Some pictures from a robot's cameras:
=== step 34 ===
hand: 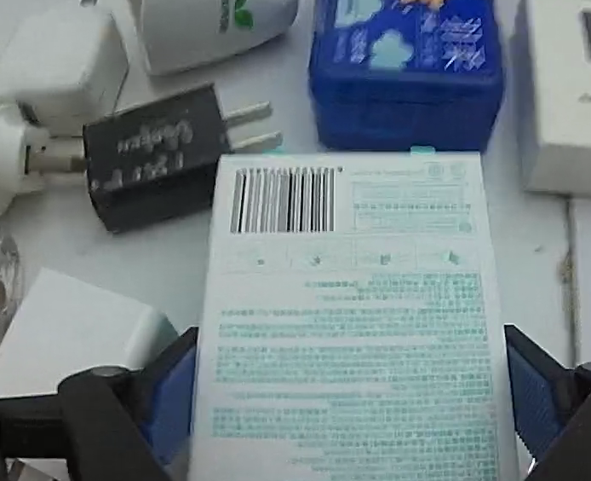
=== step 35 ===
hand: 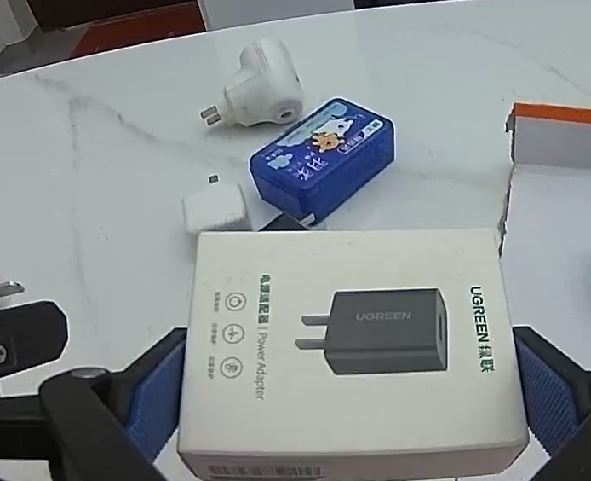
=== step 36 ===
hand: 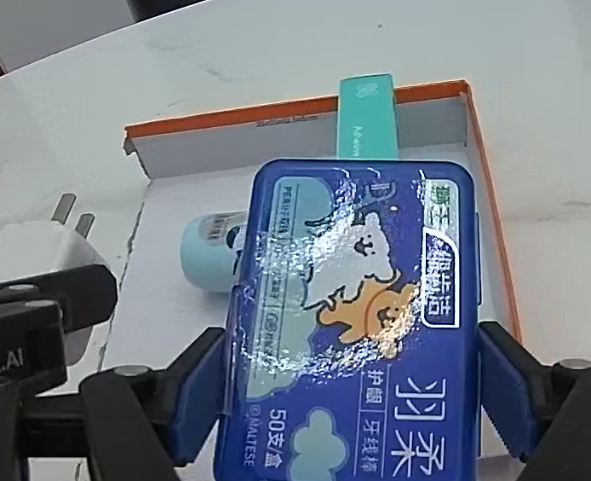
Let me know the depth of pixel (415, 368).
Approximately 125 mm

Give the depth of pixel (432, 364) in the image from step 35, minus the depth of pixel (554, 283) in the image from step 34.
-52 mm

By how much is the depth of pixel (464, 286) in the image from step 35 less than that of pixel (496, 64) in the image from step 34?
47 mm

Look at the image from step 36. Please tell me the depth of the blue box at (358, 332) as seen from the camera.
Approximately 131 mm

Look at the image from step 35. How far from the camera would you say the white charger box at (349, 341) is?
Approximately 127 mm

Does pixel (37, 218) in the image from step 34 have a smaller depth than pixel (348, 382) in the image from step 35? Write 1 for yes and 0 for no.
0

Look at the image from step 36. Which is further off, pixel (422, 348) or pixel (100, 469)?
Pixel (422, 348)

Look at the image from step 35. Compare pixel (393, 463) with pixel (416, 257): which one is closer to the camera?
Pixel (393, 463)

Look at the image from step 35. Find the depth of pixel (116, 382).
Approximately 105 mm

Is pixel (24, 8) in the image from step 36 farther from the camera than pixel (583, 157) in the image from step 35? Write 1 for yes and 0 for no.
1

